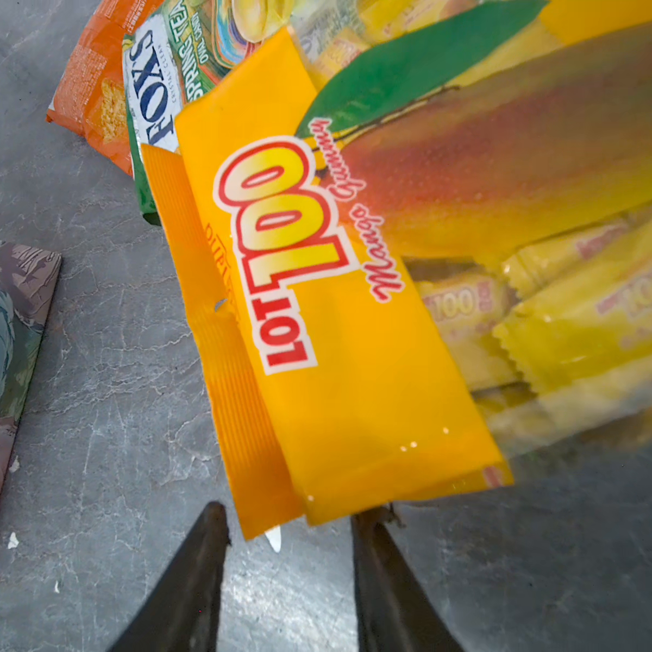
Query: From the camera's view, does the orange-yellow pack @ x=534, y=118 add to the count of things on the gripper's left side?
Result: no
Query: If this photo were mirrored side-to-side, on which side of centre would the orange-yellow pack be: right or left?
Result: left
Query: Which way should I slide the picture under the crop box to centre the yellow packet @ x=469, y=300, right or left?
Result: left
